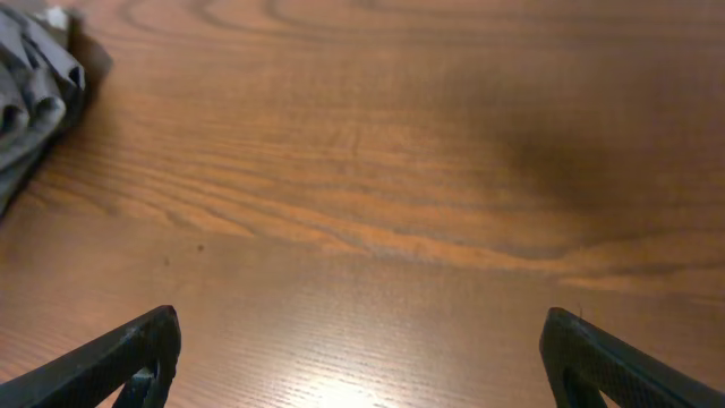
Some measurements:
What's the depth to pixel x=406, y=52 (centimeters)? From where the picture was taken, pixel x=406, y=52 is about 33.4 centimeters away.
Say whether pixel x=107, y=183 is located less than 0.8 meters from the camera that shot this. yes
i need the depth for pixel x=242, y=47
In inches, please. From the lens, pixel x=242, y=47 is about 15.1 inches away.
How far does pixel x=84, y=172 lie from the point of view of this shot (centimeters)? Looking through the camera, pixel x=84, y=172 is about 39.8 centimeters away.
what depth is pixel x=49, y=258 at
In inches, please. In this image, the depth of pixel x=49, y=258 is roughly 15.0 inches.
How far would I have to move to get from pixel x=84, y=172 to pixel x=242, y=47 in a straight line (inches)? The straight-line distance between pixel x=84, y=172 and pixel x=242, y=47 is 8.7 inches.
